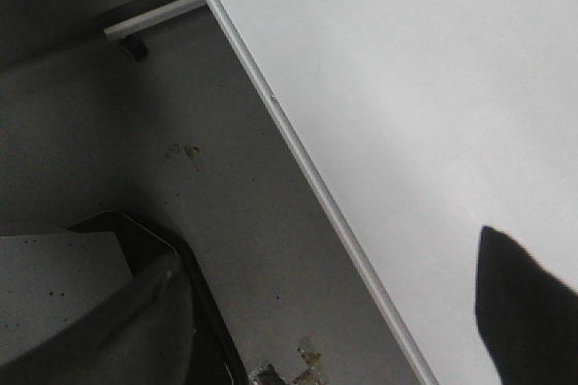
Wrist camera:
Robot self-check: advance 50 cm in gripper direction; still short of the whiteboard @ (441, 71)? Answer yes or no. no
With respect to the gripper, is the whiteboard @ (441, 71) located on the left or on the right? right
